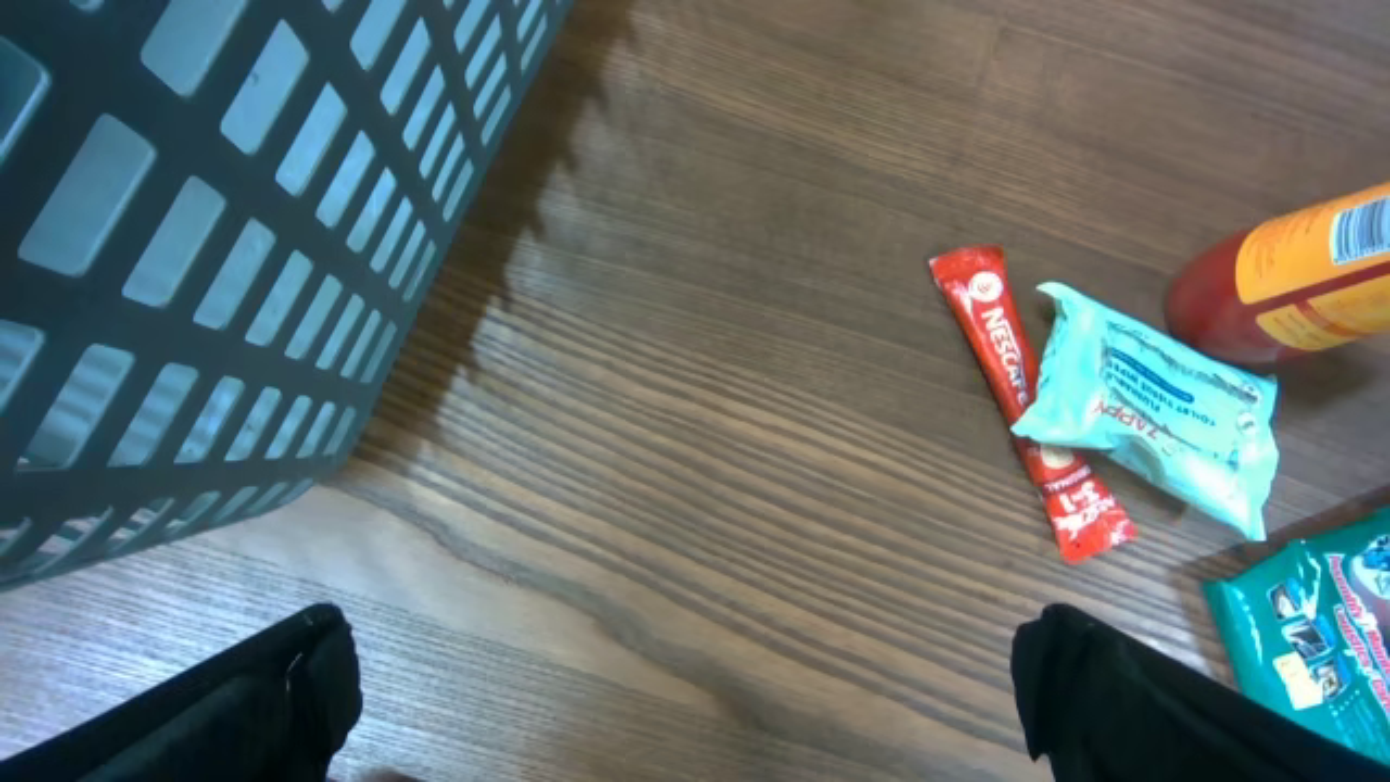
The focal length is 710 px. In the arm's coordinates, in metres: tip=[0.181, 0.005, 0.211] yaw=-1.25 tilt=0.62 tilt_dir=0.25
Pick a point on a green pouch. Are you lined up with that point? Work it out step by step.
Green pouch: at (1299, 609)
Where the gripper would land if lowered vertically: (670, 546)
Offset right in the image ≈ 0.282 m
Offset up in the image ≈ -0.026 m
Image right, in the arm's axes = (cos(yaw), sin(yaw)) = (cos(-1.25), sin(-1.25)) = (0.315, -0.949)
Image up, in the arm's axes = (-sin(yaw), cos(yaw)) = (0.949, 0.315)
Move = offset right · image right + offset up · image up = 0.282 · (0.315, -0.949) + (-0.026) · (0.949, 0.315) = (0.064, -0.276) m
Target = tip + move = (0.181, 0.005) + (0.064, -0.276) = (0.245, -0.271) m
Distance to move = √(0.064² + (-0.276)²) = 0.283 m
Lined up (within 0.02 m)? 0.283 ≥ 0.02, so no
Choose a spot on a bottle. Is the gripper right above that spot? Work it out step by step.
Bottle: at (1282, 294)
Where the gripper would land if lowered vertically: (670, 546)
Offset right in the image ≈ 0.247 m
Offset up in the image ≈ 0.105 m
Image right, in the arm's axes = (cos(yaw), sin(yaw)) = (cos(-1.25), sin(-1.25)) = (0.315, -0.949)
Image up, in the arm's axes = (-sin(yaw), cos(yaw)) = (0.949, 0.315)
Move = offset right · image right + offset up · image up = 0.247 · (0.315, -0.949) + 0.105 · (0.949, 0.315) = (0.177, -0.201) m
Target = tip + move = (0.181, 0.005) + (0.177, -0.201) = (0.358, -0.196) m
Distance to move = √(0.177² + (-0.201)²) = 0.268 m
Lined up (within 0.02 m)? 0.268 ≥ 0.02, so no
